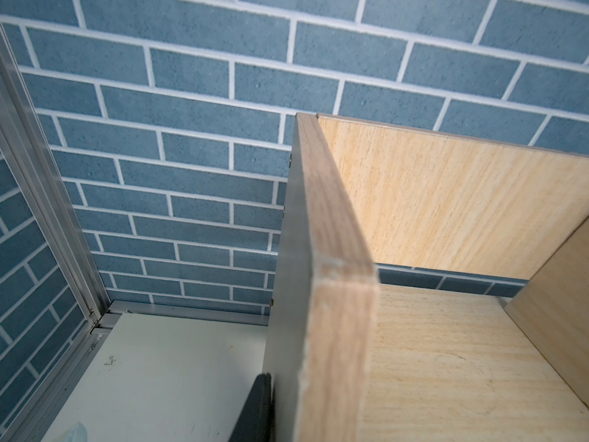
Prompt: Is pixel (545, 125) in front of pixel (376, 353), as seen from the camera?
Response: No.

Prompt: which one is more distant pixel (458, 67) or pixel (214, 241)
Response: Pixel (214, 241).

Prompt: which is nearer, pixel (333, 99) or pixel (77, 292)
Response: Pixel (333, 99).

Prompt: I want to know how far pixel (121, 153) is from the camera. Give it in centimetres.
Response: 33.2 cm.

